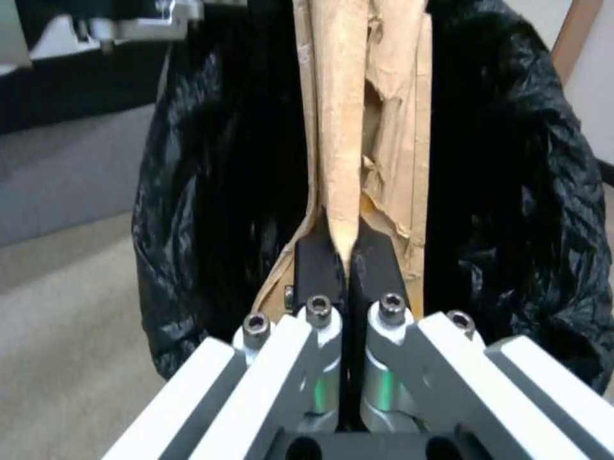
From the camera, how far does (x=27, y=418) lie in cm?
42.4

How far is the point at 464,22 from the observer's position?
224 millimetres

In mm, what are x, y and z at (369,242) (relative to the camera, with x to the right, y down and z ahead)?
(23, 3, 115)

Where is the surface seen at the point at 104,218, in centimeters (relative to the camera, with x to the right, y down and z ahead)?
(-43.5, -1.9, 66.3)

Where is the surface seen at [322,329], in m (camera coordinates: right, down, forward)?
(0.004, 0.021, 0.089)

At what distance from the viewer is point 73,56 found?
0.478 meters

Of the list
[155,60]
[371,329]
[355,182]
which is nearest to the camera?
[371,329]

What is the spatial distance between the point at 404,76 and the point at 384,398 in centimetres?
9.1

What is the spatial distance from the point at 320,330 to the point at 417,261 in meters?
0.071

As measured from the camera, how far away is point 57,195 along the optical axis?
1.944 ft

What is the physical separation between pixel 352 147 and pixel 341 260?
0.100 feet

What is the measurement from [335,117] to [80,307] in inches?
23.74

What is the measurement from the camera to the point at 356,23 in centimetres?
10.7

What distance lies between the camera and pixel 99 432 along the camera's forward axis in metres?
0.424

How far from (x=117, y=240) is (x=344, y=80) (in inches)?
26.37

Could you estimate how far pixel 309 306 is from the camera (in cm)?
9.0

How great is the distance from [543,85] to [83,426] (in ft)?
1.914

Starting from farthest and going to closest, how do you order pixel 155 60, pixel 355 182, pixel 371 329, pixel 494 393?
1. pixel 155 60
2. pixel 355 182
3. pixel 371 329
4. pixel 494 393

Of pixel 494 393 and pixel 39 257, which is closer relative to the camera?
pixel 494 393

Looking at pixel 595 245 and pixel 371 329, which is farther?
pixel 595 245

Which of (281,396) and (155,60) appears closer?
(281,396)

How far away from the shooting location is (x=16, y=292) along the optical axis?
53.4cm

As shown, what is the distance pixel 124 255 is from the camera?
620 millimetres
